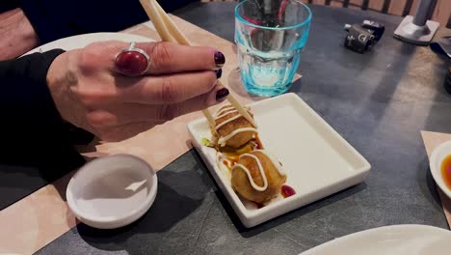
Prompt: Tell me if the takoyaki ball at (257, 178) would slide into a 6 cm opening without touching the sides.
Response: Yep

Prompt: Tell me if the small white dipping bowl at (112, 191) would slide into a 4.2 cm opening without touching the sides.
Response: Nope

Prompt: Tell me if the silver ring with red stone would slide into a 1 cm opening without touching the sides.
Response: Nope

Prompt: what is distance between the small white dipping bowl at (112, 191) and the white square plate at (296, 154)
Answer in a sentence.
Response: The straight-line distance between the small white dipping bowl at (112, 191) and the white square plate at (296, 154) is 17.5 cm.

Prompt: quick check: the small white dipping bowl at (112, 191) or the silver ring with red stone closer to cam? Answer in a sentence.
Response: Weighing the small white dipping bowl at (112, 191) against the silver ring with red stone for camera distance, the nearer is the silver ring with red stone.

